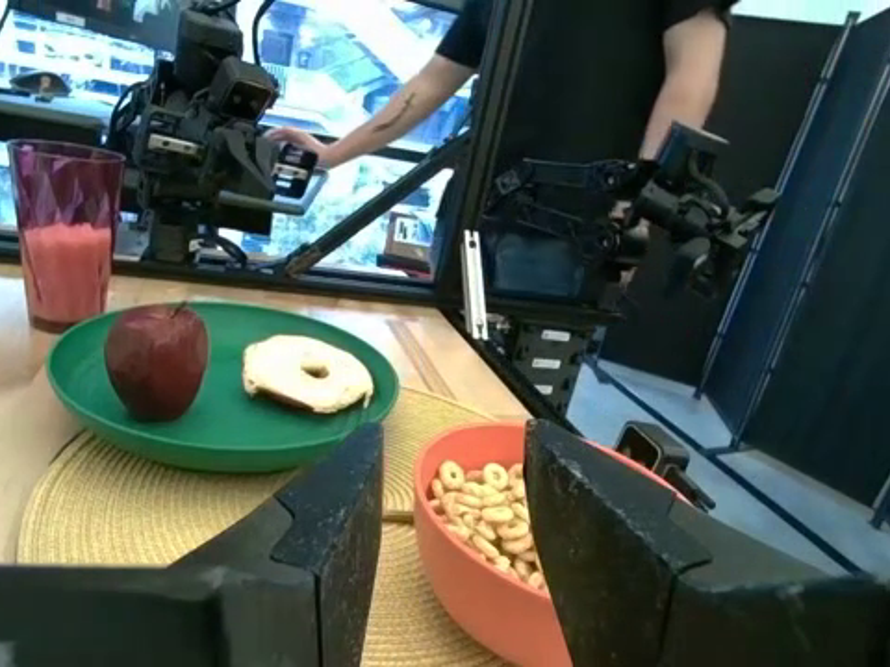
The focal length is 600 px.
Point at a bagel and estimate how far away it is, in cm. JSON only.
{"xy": [301, 371], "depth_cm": 47.4}
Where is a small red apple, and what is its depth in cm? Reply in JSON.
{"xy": [156, 343], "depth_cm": 37.3}
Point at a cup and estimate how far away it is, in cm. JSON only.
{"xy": [65, 175], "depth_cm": 48.6}
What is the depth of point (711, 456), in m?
2.72
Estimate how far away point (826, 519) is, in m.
2.38
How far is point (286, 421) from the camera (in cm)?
44.5
